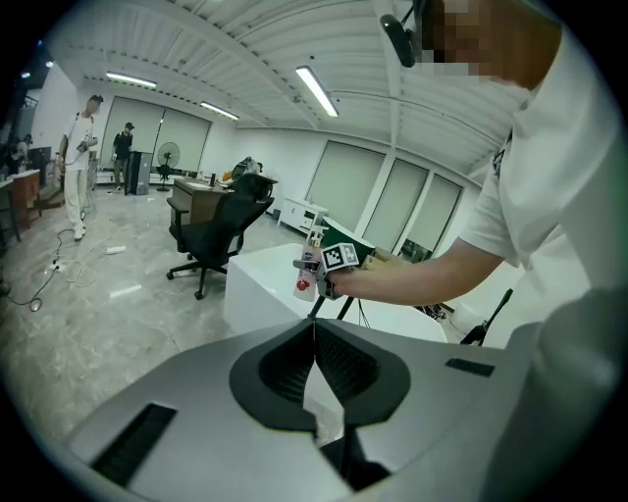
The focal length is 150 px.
> Is the black office chair at less than 0.5 m from the camera?
no
